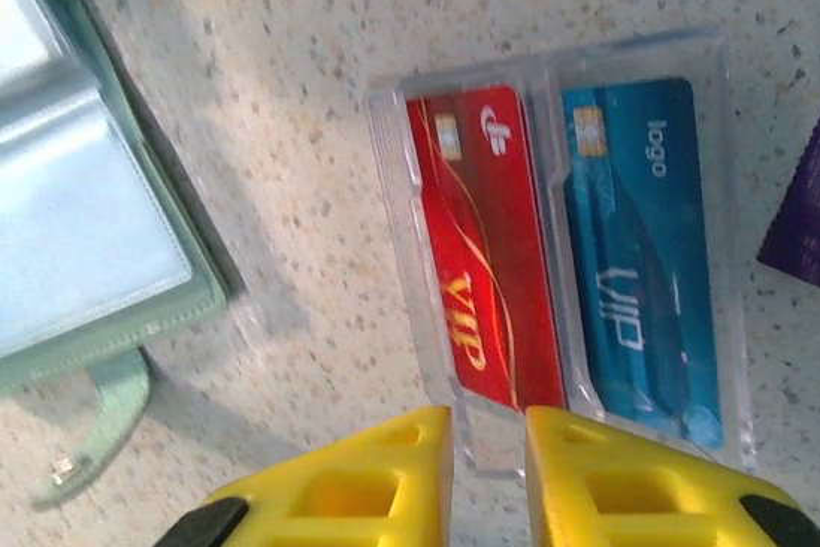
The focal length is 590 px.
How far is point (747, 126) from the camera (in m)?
0.17
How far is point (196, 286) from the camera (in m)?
0.19
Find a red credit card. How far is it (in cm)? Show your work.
Pixel: (480, 201)
Edge pixels: (462, 92), (512, 407)
Apparent size = √((512 − 462)² + (407 − 92)²) = 319 px
Physical size ≈ 8.6 cm
Depth = focal length × physical size / apparent size = 590 × 8.6 / 319 = 15.9 cm
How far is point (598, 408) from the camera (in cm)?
14.9
